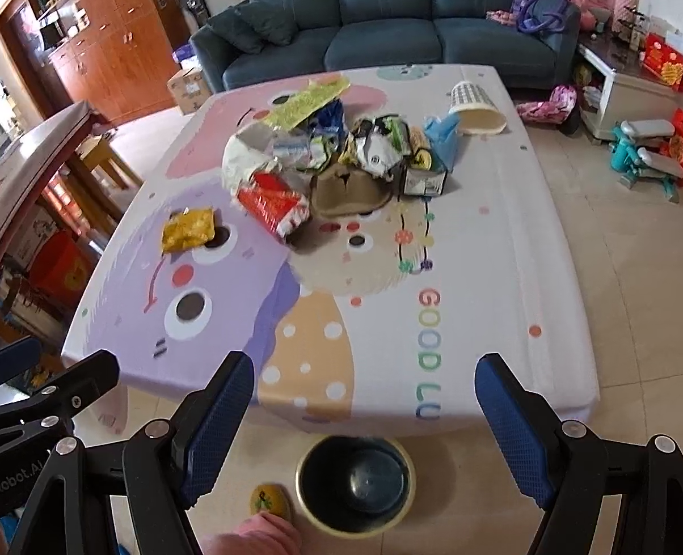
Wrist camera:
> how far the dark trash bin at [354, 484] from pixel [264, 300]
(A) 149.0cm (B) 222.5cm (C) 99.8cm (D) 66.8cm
D
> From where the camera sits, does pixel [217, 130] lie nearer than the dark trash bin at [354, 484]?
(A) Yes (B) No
A
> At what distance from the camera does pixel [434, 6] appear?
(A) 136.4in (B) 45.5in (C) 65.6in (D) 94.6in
C
